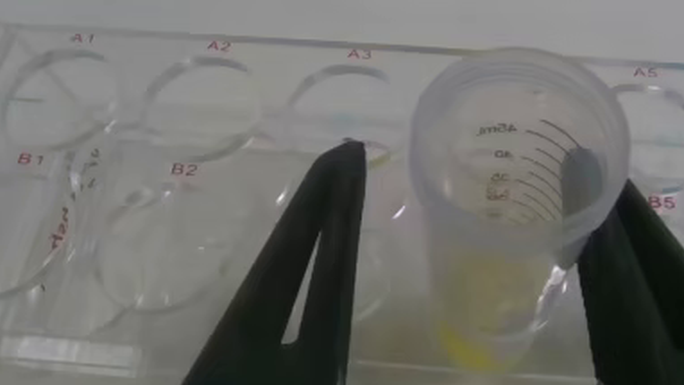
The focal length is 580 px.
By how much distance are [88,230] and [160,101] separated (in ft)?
0.180

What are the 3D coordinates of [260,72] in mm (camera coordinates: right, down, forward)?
(-31, -47, 235)

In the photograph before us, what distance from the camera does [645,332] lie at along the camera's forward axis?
0.084 m

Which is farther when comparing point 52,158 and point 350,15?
point 350,15

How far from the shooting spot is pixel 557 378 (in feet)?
0.566

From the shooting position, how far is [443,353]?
0.178 m

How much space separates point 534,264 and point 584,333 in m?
0.084

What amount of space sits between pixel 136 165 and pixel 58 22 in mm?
83

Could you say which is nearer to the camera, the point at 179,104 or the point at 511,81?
the point at 511,81

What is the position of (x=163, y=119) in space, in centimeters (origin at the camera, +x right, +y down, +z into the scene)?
(-6.5, -2.7, 22.6)

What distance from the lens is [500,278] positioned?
0.115 m

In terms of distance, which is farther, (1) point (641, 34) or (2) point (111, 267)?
(1) point (641, 34)

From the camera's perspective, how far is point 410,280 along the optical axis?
0.188 metres

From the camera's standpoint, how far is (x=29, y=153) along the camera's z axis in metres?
0.227

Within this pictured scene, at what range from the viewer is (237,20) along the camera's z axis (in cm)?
24.8

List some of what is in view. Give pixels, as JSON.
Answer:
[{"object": "clear rack", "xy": [59, 221]}]

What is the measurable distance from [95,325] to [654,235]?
0.169m

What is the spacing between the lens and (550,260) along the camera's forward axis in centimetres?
10.7
